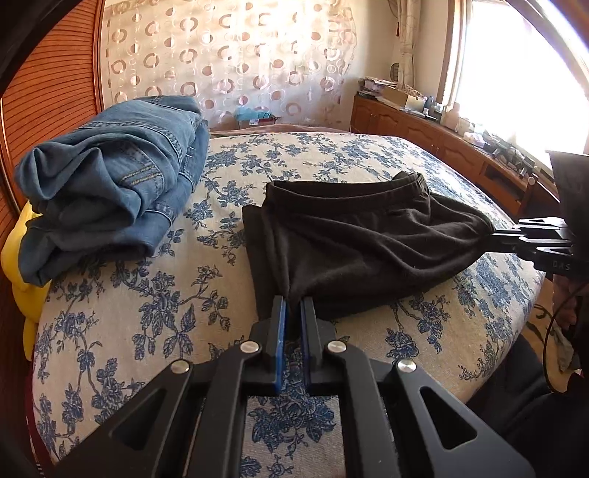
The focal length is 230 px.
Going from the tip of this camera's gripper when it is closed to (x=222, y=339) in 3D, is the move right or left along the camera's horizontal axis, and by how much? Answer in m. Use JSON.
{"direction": "left", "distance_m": 0.043}

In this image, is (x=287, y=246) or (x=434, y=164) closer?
(x=287, y=246)

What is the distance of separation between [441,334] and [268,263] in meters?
0.139

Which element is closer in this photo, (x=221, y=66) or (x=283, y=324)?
(x=283, y=324)

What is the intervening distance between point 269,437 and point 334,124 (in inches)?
94.85

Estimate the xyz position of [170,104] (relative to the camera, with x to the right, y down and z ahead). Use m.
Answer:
(-0.181, -0.206, 0.251)

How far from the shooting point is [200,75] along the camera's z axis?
4.517ft

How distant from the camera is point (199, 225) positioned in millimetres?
194

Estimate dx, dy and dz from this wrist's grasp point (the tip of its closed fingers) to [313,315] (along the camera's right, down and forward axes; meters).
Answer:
(0.009, -0.004, -0.035)

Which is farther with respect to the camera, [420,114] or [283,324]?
[420,114]

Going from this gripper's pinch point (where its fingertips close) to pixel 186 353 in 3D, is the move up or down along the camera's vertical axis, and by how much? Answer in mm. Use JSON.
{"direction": "down", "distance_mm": 31}

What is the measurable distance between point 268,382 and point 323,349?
0.079 ft

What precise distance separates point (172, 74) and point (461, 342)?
2193 mm

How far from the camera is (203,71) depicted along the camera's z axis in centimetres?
136.5

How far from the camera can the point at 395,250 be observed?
13.4 cm

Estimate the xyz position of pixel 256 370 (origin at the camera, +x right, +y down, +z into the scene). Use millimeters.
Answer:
(-12, 41, 66)

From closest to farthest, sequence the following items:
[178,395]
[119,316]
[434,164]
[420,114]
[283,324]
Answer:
[178,395]
[283,324]
[119,316]
[434,164]
[420,114]

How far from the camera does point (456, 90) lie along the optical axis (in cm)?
126.2

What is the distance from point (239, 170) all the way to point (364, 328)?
24.0 cm

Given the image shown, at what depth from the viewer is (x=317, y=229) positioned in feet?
0.502

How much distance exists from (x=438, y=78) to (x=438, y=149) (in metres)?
0.866

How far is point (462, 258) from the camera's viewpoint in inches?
5.70

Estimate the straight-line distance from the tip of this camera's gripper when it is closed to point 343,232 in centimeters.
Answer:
5.5

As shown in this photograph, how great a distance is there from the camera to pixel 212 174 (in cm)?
27.1

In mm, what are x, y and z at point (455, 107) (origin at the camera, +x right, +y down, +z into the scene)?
(1251, -1056, 1168)

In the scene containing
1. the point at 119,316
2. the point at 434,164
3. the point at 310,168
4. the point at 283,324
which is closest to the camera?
the point at 283,324

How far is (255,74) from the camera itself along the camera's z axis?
1.540 metres
